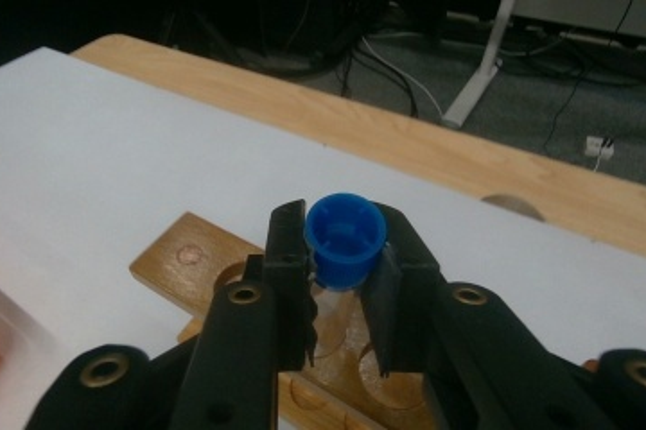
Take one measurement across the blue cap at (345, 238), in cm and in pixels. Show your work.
Physical size ≈ 2.1 cm
Opposite edges: (345, 194), (345, 289)
Size in pixels = 289 − 194 = 95 px
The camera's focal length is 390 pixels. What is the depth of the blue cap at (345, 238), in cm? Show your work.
Depth = focal length × physical size ÷ size in pixels = 390 × 2.1 ÷ 95 = 8.6 cm
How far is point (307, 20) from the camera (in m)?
1.394
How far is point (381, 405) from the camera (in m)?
0.116
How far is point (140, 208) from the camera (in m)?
0.291
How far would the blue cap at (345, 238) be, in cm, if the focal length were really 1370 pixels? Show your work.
Depth = focal length × physical size ÷ size in pixels = 1370 × 2.1 ÷ 95 = 30.3 cm
